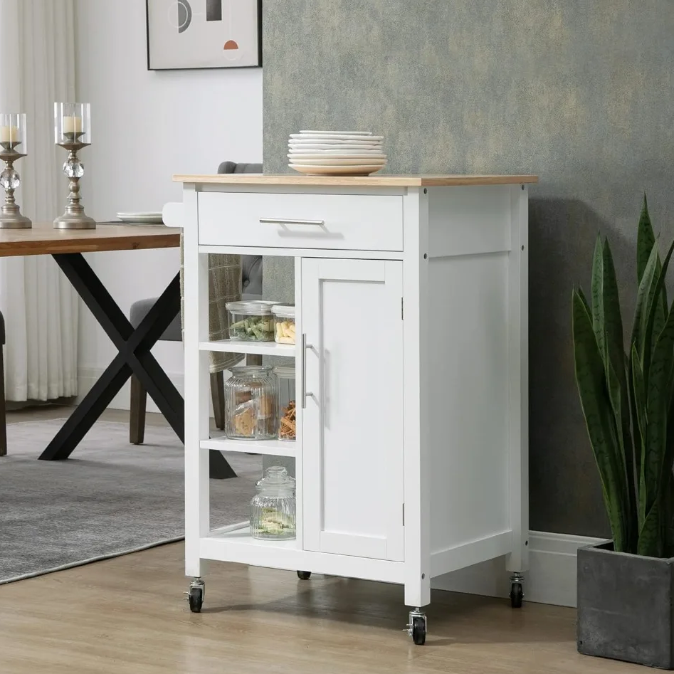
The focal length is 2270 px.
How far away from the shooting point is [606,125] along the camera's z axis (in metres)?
4.68

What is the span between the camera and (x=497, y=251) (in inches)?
182

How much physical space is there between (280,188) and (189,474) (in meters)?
0.69

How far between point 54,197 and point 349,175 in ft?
16.9

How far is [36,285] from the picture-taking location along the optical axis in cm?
943

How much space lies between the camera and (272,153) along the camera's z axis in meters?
5.37

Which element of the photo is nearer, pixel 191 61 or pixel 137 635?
pixel 137 635

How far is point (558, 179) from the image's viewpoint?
479 cm

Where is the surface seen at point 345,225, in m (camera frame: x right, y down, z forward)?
(0.02, -0.21, 4.33)

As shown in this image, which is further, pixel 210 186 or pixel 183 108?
pixel 183 108

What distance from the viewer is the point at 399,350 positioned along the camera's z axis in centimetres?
431

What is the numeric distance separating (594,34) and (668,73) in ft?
0.67

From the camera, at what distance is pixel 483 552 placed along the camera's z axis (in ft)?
15.3

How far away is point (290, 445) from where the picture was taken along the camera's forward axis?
4.61 meters

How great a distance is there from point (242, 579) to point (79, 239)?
1.46 metres

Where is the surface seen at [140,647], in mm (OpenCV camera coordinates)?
(-373, 589, 4313)

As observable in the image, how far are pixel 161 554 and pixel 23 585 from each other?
542mm

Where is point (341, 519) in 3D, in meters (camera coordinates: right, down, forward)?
(0.01, 0.36, 4.47)

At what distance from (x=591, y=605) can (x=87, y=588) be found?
51.4 inches

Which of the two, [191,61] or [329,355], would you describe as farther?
[191,61]

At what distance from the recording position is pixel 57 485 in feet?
22.8
